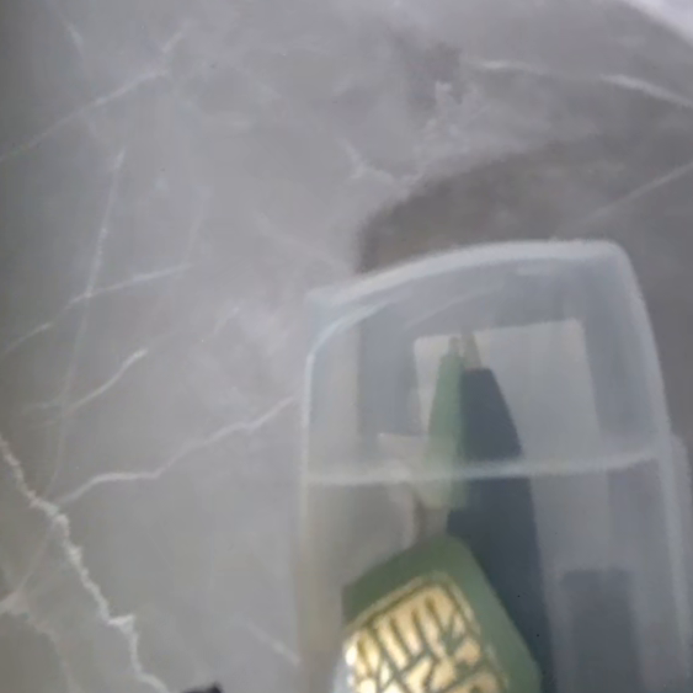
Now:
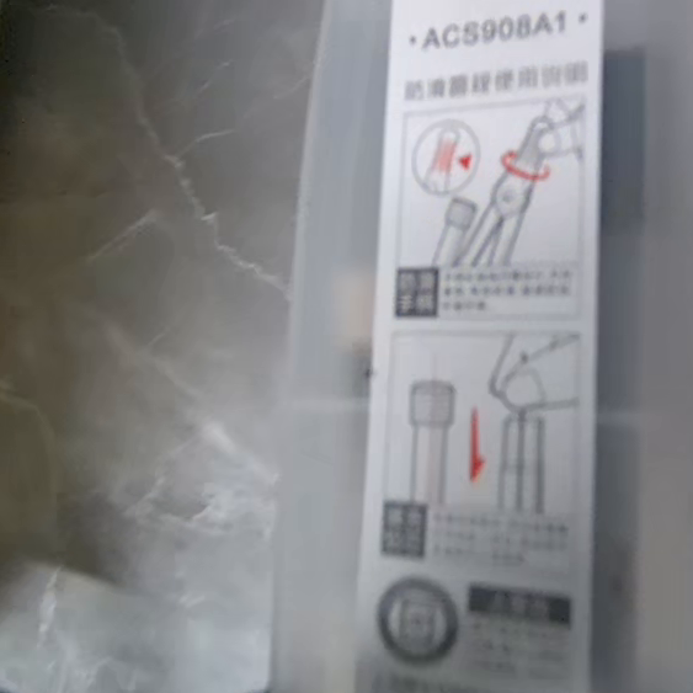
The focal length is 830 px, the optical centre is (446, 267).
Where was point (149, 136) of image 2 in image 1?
[6, 459]
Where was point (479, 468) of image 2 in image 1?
out of view
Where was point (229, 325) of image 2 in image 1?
out of view
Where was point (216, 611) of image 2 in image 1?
out of view
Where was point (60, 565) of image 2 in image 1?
out of view
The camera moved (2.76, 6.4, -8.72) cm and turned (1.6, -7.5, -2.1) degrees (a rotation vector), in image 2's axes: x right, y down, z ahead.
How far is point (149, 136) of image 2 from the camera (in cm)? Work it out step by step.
Match in image 1: (6, 459)
Lens distortion: small, but non-square pixels can throw off triangulation
Estimated depth ≈ 22.6 cm
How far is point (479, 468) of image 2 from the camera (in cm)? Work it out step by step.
Match in image 1: out of view, so can't triangulate
Estimated depth ≈ 8.1 cm
